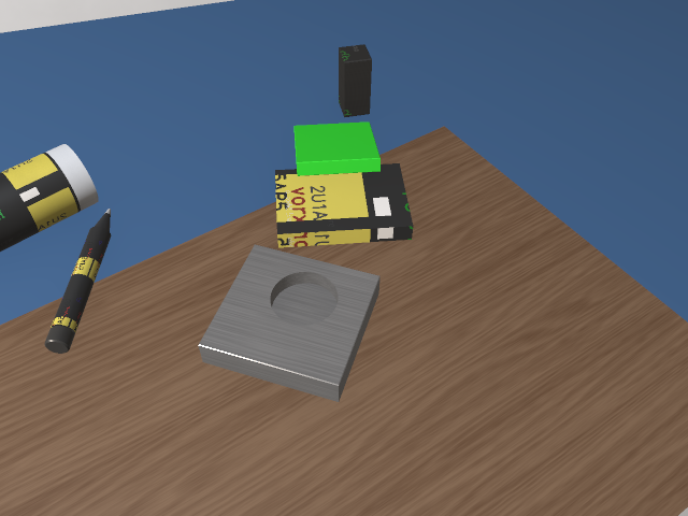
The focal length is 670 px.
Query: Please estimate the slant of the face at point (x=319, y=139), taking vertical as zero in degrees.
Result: Roughly 76 degrees.
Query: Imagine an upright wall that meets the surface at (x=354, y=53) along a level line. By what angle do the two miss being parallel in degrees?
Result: Roughly 90 degrees.
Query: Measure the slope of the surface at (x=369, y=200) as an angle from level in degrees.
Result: Roughly 0 degrees.
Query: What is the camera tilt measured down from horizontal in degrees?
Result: Roughly 49 degrees.
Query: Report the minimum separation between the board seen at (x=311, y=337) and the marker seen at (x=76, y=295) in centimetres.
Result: Roughly 8.5 cm.
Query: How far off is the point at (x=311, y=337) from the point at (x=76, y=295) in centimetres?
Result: Roughly 16.1 cm.
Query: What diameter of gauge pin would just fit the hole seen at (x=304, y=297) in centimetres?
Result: Roughly 4.4 cm.
